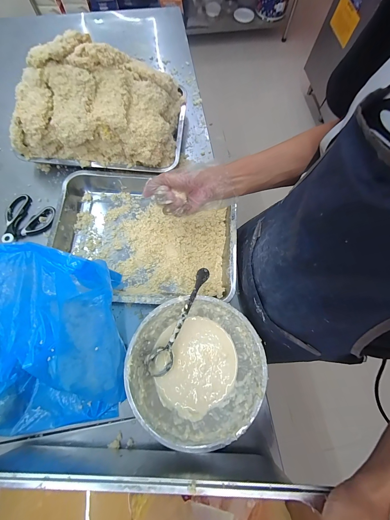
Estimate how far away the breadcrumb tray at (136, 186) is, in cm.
49.6
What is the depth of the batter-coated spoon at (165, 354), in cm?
41.9
